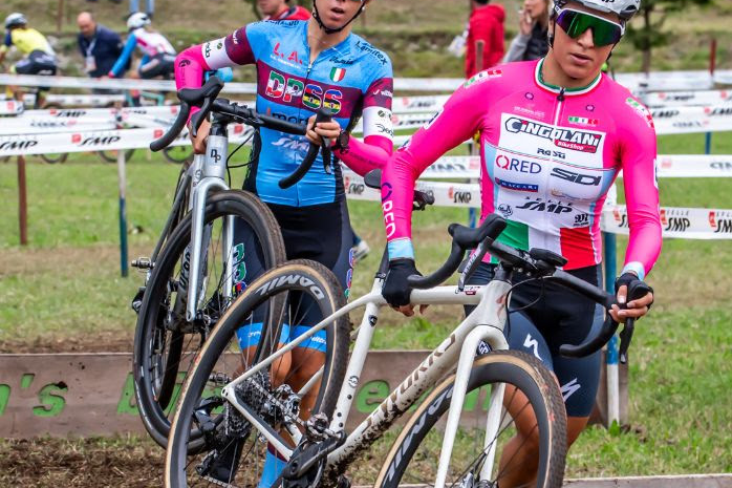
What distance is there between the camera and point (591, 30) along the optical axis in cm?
509

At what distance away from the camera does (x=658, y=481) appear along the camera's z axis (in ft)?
19.1

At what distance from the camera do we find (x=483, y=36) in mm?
17822

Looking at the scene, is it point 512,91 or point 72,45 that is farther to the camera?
point 72,45

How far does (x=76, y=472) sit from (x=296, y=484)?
275cm

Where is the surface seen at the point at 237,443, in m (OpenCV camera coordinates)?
(-0.52, 0.80, 5.91)

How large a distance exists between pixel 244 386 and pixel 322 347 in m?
0.34

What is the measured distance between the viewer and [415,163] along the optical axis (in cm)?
546

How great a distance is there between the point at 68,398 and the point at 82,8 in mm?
28033

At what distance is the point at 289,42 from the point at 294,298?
4.28 feet

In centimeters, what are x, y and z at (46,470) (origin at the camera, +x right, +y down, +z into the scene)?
(-168, 119, 776)

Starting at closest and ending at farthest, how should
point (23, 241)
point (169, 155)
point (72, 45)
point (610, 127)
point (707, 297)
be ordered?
point (610, 127), point (707, 297), point (23, 241), point (169, 155), point (72, 45)

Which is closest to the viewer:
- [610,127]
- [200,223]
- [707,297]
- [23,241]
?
[610,127]

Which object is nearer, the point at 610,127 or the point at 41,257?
the point at 610,127

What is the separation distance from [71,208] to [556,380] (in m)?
14.5

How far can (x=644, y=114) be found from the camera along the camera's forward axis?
17.2 ft

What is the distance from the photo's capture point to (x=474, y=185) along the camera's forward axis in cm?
887

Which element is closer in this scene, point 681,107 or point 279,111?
point 279,111

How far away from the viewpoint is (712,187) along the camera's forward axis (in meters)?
20.7

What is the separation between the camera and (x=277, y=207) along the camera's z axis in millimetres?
6758

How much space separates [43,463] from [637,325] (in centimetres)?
507

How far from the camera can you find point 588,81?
5233mm

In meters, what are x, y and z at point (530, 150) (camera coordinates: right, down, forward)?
(0.59, -0.33, 5.24)
